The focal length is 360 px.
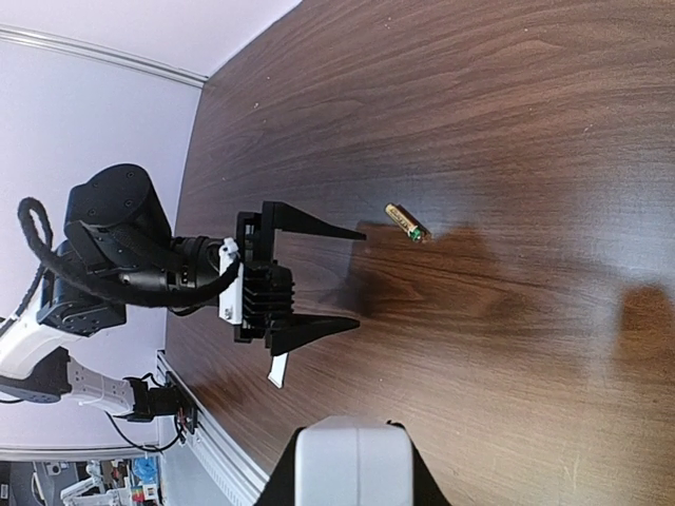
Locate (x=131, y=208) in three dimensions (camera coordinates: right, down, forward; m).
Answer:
(-0.133, -0.027, 0.197)

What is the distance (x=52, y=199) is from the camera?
2.076ft

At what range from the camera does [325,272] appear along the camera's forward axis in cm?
36.2

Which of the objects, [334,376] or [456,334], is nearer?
[456,334]

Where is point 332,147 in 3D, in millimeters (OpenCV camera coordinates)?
(-11, -112, 376)

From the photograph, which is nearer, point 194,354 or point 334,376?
point 334,376

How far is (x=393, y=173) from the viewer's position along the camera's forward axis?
1.011ft

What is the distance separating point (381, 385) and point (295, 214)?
0.160 meters

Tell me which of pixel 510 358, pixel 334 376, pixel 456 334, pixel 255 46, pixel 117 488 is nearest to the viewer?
pixel 510 358

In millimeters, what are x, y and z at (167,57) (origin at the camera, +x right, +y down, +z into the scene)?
(-446, -491, 742)

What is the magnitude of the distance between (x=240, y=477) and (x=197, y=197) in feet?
1.738

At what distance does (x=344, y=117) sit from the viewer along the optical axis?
36.7 centimetres

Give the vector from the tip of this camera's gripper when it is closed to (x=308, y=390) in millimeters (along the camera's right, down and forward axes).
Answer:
(-38, 95, 269)

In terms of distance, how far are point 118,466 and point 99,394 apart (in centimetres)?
109.4

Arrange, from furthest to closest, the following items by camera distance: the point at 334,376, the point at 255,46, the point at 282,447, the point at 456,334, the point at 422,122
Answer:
the point at 255,46 > the point at 282,447 > the point at 334,376 > the point at 422,122 > the point at 456,334

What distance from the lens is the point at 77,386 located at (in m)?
0.412

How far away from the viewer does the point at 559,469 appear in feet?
0.563

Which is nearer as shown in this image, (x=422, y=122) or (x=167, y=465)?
(x=422, y=122)

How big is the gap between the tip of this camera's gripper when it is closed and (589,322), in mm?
171

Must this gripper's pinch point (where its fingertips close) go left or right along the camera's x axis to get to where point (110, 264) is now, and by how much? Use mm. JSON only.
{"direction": "left", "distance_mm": 175}

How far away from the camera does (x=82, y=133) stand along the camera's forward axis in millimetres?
673

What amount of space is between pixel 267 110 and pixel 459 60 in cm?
32.3

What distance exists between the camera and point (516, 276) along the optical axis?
0.719 ft

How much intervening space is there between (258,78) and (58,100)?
55.4 cm

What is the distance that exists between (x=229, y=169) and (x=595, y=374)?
57.8cm

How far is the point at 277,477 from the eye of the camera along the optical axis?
0.066m

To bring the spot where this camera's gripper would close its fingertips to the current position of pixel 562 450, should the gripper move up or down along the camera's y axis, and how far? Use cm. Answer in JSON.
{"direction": "down", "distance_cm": 7.3}
